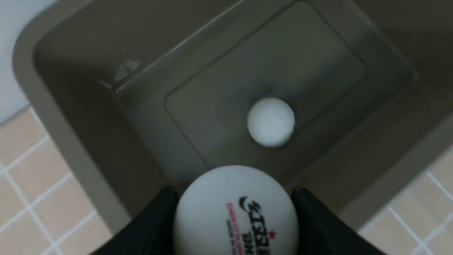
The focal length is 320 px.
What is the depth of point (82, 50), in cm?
23.4
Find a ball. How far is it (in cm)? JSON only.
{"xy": [236, 216], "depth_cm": 8.8}
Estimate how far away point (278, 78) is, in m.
0.299
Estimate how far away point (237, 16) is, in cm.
31.3
